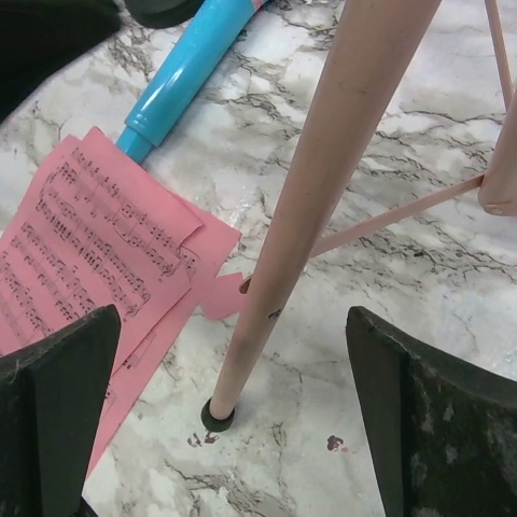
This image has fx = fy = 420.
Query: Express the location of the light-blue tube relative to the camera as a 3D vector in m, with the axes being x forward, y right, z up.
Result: (0.314, -0.022, 0.180)
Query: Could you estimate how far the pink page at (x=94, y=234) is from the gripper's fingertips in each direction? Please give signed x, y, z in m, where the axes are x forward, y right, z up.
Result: (0.188, -0.116, 0.041)
